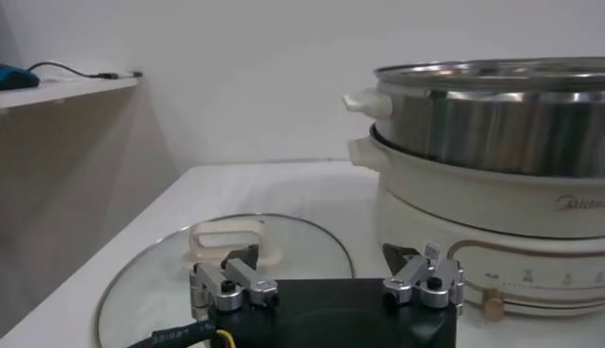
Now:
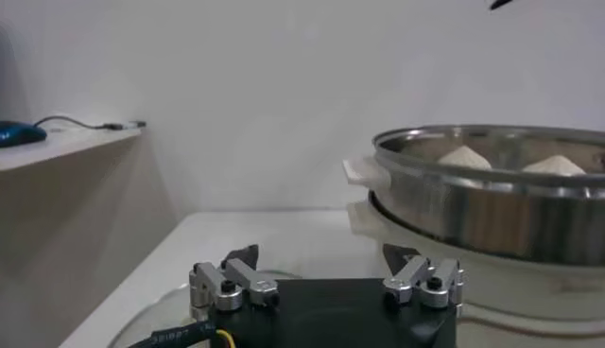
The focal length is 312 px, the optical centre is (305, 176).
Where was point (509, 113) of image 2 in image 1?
[523, 56]
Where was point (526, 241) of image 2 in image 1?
[533, 155]
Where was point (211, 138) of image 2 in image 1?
[209, 88]
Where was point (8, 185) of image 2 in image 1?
[9, 140]
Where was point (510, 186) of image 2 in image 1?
[521, 95]
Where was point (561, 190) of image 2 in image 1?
[576, 95]
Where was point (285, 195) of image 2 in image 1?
[286, 146]
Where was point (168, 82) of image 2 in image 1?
[163, 28]
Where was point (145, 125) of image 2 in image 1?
[141, 75]
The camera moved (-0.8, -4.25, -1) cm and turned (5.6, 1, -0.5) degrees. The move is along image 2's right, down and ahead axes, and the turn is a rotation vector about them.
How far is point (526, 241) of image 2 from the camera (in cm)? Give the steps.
Same point in image 1: (533, 155)
Lens distortion: small
Corrected for the turn = (533, 155) rotated by (-5.6, -1, 0.5) degrees = (524, 188)
Disparity in y = 188 - 241 = -53 px
Pixels from centre = 188 - 176 = 12 px
Depth = (focal length × move down - pixels from centre × move ahead) / disparity = (312 × (-4.25) - 12 × (-1)) / (-53) = (-1326 - (-12)) / (-53) = -1314 / (-53) = 24.8 cm
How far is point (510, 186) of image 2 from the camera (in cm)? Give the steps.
Same point in image 1: (521, 95)
Lens distortion: small
Corrected for the turn = (521, 95) rotated by (-5.6, -1, 0.5) degrees = (509, 129)
Disparity in y = 129 - 186 = -57 px
Pixels from centre = 129 - 176 = -47 px
Depth = (focal length × move down - pixels from centre × move ahead) / disparity = (312 × (-4.25) - (-47) × (-1)) / (-57) = (-1326 - 47) / (-57) = -1373 / (-57) = 24.1 cm
